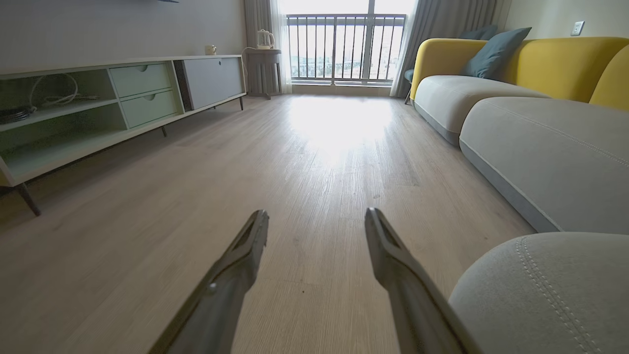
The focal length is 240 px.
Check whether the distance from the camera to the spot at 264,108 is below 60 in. No
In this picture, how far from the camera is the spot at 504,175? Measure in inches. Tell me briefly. The spot at 504,175 sits 36 in from the camera.
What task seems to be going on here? The gripper is open and holding nothing, so the task isn't clear.
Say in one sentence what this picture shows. A low view across a living room's wood-look floor, with two gripper fingers in front, a low cabinet on the left and a sofa on the right.
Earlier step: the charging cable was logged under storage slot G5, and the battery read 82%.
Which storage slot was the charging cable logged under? Slot G5
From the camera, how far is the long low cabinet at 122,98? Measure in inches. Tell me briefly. In this image, the depth of the long low cabinet at 122,98 is roughly 46 in.
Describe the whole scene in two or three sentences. Two dark gripper fingers reach out over a light wood-look floor in a living room. A long pale green cabinet with open shelves, drawers and a grey door stands on the left, and a sofa with a yellow back and grey seats is on the right. Daylight comes in at the far end through a window with railings and curtains at its sides.
